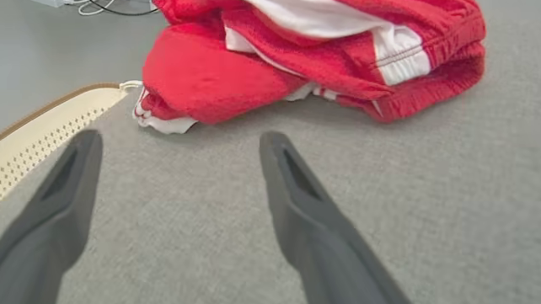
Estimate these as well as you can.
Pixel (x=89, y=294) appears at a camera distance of 187 millimeters.
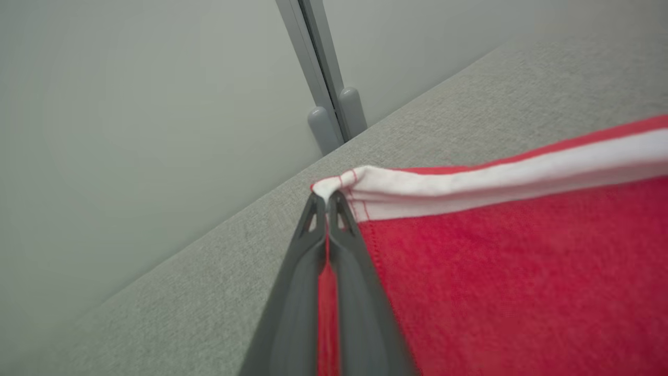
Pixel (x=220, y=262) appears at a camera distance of 152 millimeters.
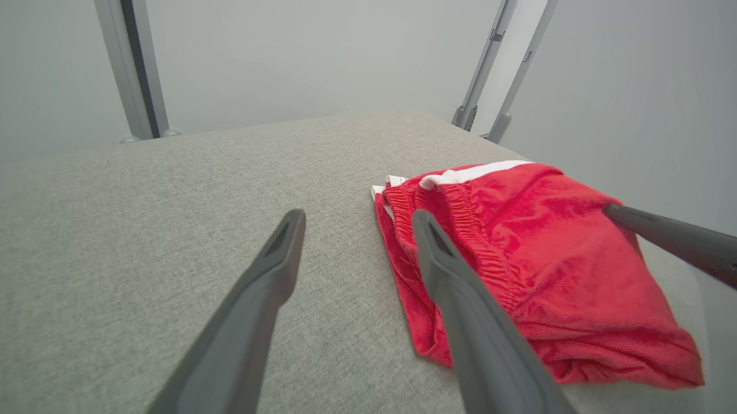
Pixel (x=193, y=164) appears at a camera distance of 242 millimeters.
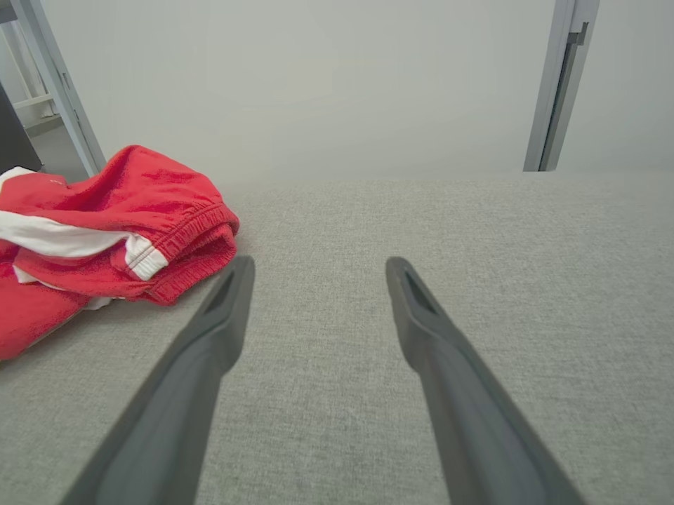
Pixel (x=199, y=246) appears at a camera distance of 273 millimeters.
